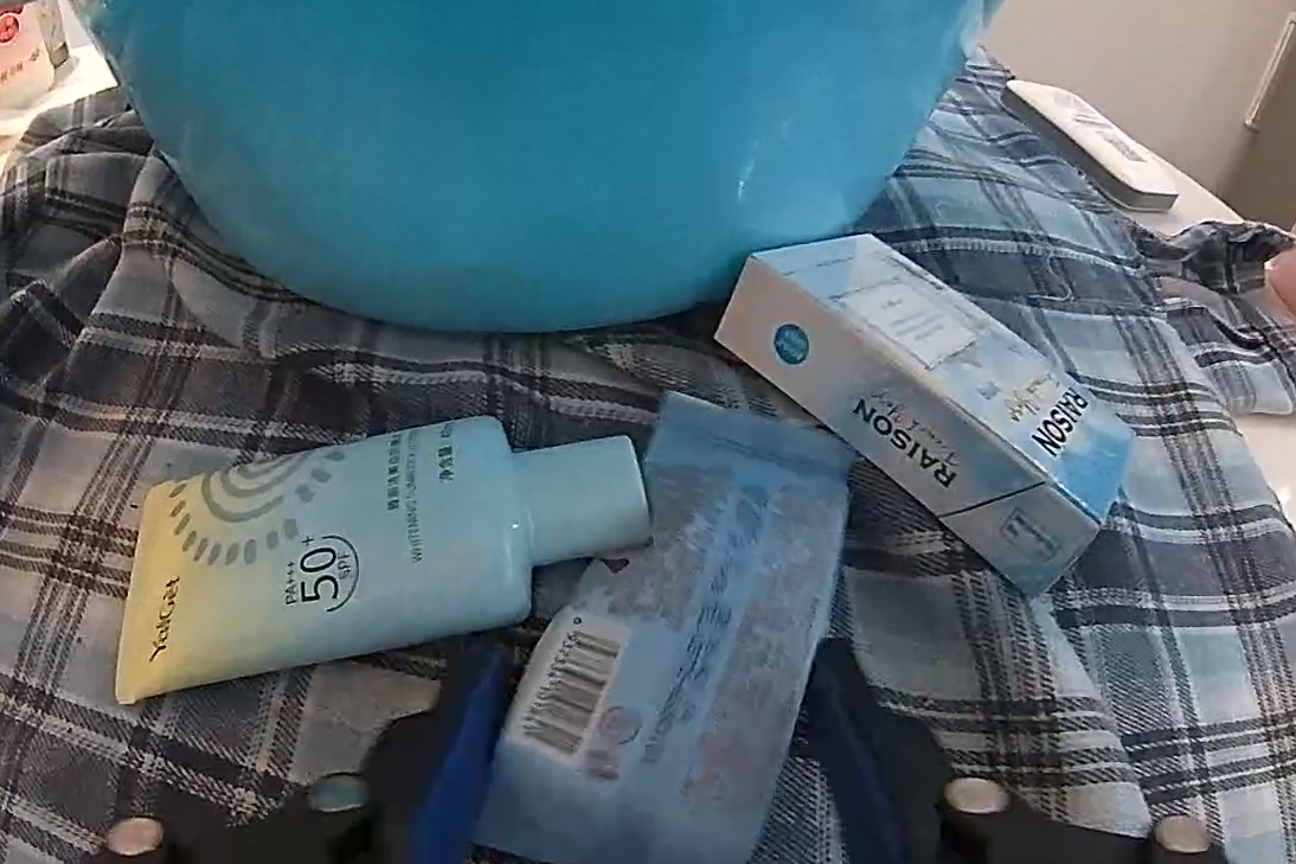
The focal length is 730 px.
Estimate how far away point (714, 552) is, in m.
0.123
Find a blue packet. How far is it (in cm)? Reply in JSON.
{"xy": [640, 754], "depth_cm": 10.0}
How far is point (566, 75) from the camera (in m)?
0.093
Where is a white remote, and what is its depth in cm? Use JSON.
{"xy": [1114, 160], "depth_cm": 26.1}
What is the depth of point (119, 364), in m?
0.154
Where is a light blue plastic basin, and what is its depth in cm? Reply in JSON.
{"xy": [501, 64], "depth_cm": 8.9}
